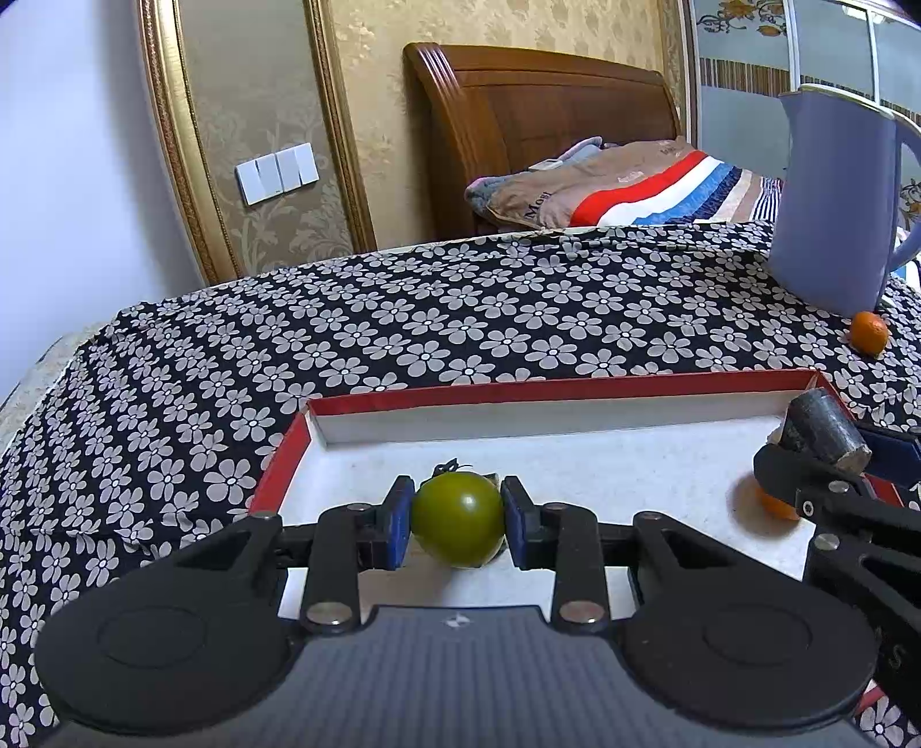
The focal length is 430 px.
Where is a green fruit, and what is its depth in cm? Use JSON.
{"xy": [455, 521], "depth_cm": 12.9}
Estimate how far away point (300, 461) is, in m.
0.222
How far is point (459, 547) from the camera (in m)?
0.129
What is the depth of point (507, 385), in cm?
22.5
